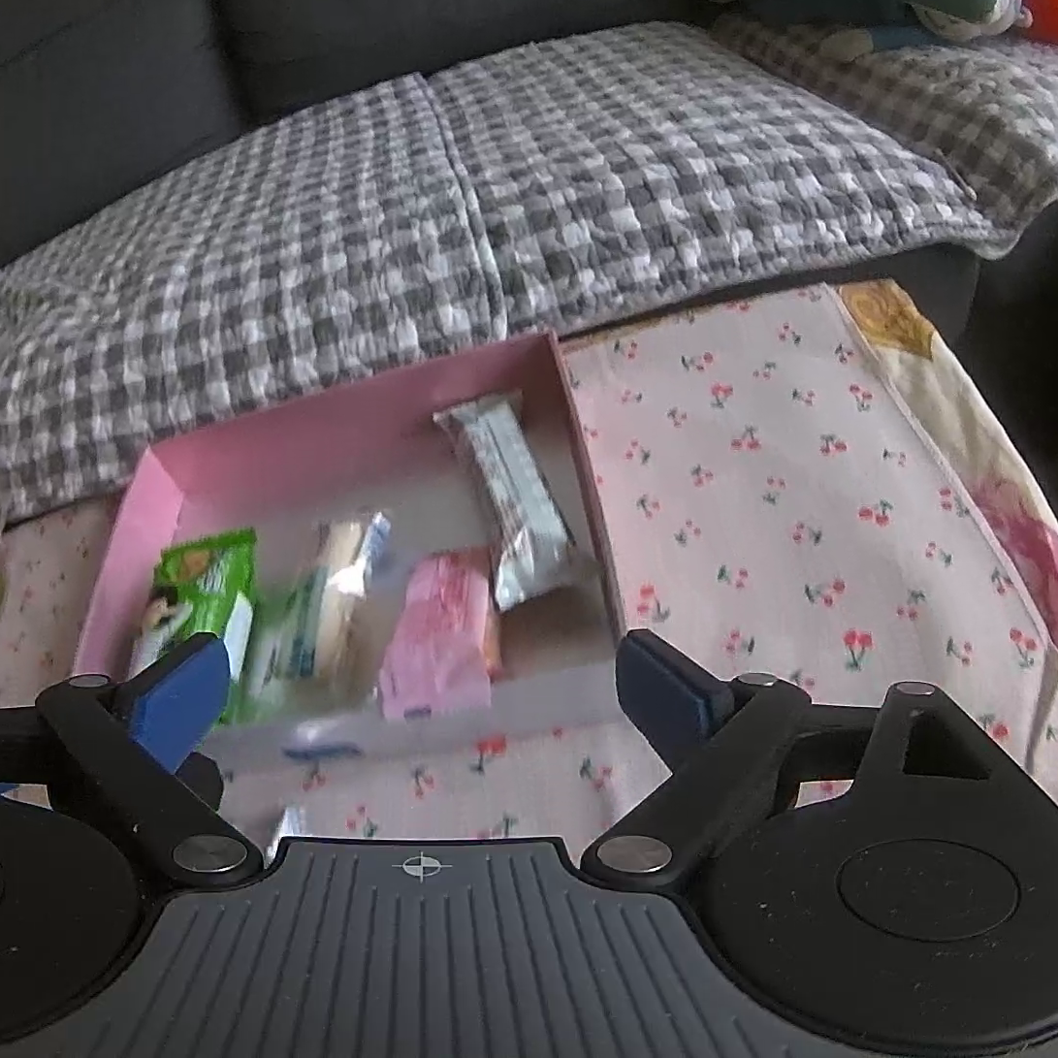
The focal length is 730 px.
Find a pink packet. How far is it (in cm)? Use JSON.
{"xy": [441, 657], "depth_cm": 24.5}
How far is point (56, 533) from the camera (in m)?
0.461
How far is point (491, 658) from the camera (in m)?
0.242
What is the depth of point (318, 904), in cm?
5.1
